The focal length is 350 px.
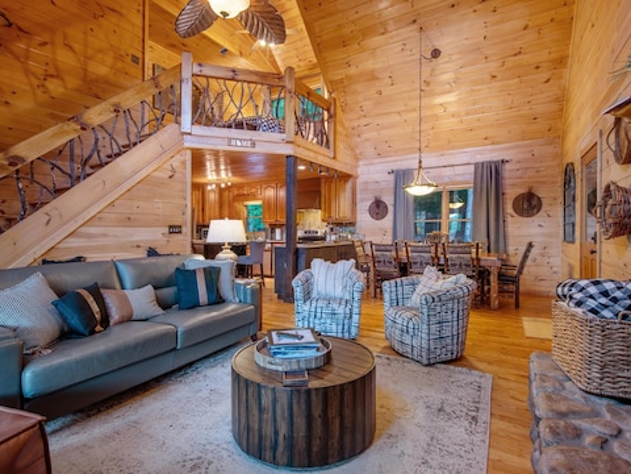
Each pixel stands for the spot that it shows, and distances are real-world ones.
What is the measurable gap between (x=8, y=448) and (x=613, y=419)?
2464 mm

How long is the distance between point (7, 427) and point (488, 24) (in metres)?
6.34

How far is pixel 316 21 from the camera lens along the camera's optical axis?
5.71 meters

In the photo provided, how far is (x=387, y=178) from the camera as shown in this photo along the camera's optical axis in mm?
7477

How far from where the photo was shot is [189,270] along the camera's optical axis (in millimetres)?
3339

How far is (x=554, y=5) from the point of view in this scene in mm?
4634

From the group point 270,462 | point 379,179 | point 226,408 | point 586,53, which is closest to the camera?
point 270,462

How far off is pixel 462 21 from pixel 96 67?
207 inches

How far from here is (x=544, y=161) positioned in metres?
6.13

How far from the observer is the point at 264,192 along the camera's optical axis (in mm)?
8442

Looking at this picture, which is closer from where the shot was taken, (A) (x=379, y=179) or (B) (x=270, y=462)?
(B) (x=270, y=462)

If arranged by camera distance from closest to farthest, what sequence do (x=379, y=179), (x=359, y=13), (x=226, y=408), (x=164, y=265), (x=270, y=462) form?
(x=270, y=462)
(x=226, y=408)
(x=164, y=265)
(x=359, y=13)
(x=379, y=179)

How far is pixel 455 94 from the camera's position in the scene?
5.90 meters

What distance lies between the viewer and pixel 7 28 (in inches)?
160

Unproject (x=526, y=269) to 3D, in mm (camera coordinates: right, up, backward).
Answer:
(3693, -563, -6278)

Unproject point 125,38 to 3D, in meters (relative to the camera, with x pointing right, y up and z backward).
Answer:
(-2.89, 3.00, -5.33)

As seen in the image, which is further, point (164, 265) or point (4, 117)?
point (4, 117)

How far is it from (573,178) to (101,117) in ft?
20.0

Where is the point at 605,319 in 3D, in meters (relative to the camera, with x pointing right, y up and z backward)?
(1.49, -0.42, -1.85)

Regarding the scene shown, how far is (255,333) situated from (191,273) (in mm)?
896

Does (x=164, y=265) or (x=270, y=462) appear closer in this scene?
(x=270, y=462)

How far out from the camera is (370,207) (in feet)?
25.1

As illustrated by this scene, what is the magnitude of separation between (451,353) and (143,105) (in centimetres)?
485
